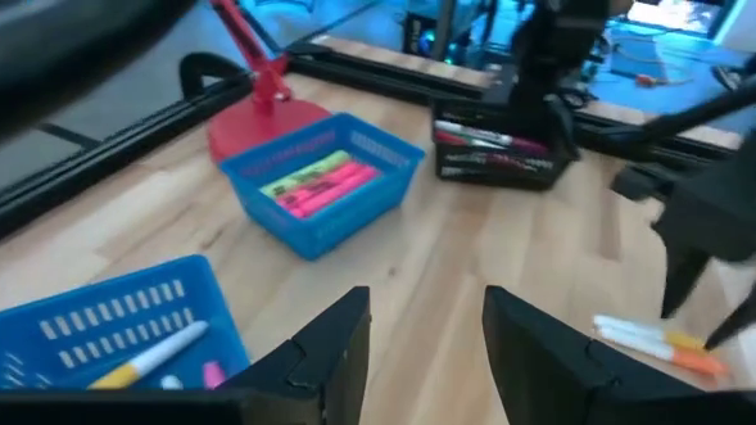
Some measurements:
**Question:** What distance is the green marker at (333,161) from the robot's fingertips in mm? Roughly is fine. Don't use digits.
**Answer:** Three hundred thirty-six millimetres

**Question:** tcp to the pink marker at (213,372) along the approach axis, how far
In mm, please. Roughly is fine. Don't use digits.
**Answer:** One hundred twelve millimetres

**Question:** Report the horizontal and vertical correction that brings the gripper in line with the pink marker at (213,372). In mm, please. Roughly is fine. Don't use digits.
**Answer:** Left by one hundred twenty millimetres; down by one hundred ten millimetres

